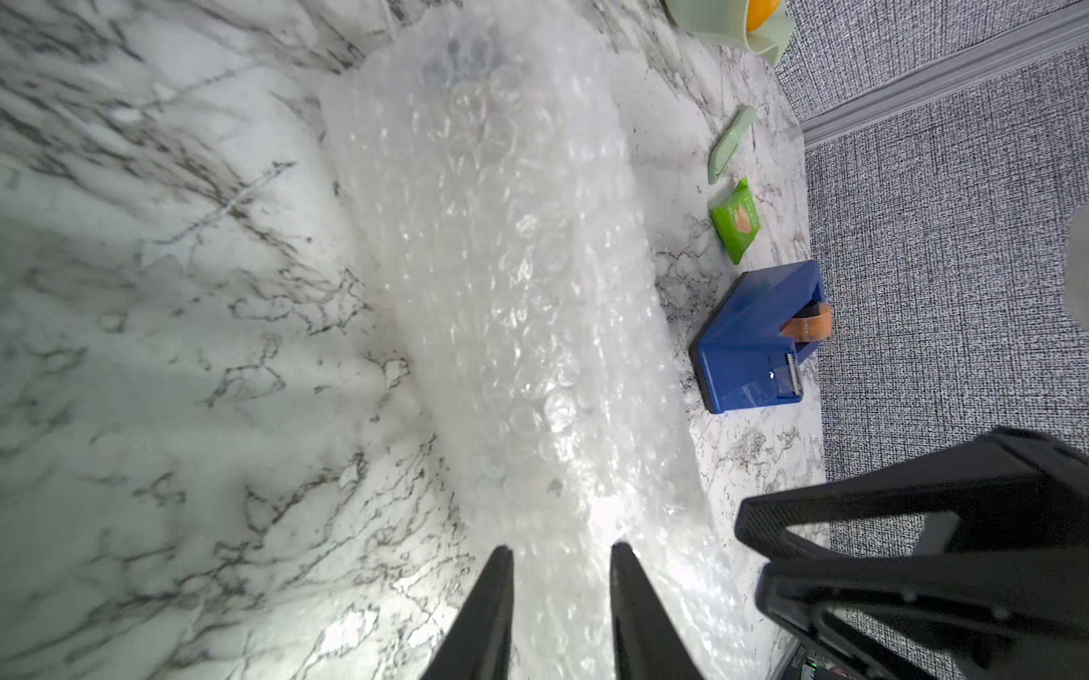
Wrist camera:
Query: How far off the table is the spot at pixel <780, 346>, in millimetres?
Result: about 59 mm
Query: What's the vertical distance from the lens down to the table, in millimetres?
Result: about 129 mm
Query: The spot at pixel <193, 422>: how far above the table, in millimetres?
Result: about 0 mm
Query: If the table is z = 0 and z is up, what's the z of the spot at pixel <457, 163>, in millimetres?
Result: about 50 mm
